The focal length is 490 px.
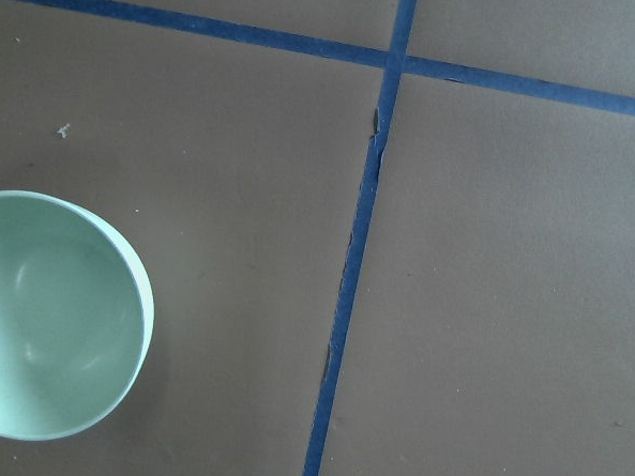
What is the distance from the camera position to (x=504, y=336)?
0.307m

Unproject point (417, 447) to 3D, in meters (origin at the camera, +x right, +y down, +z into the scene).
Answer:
(0.064, 0.135, 0.317)

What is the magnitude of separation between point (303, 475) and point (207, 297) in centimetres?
13.2

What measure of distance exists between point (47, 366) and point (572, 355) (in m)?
0.322

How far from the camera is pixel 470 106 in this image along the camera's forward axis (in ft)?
0.958

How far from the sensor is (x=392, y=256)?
0.997ft

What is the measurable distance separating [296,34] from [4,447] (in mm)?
327

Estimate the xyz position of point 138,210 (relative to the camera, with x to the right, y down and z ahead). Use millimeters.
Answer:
(-111, -17, 308)

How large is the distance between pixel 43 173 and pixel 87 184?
0.028 meters

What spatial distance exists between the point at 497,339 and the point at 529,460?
3.28 inches

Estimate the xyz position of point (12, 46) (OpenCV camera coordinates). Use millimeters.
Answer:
(-184, -116, 299)

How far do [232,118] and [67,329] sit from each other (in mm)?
164

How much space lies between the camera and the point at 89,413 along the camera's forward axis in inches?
10.65

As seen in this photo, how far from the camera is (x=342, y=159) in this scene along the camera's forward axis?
0.980 ft

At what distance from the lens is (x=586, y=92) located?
28.9cm

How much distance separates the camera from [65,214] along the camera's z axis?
0.884 feet

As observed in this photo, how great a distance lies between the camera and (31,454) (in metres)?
0.329

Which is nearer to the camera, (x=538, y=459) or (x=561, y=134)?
(x=561, y=134)

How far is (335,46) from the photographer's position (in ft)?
0.956
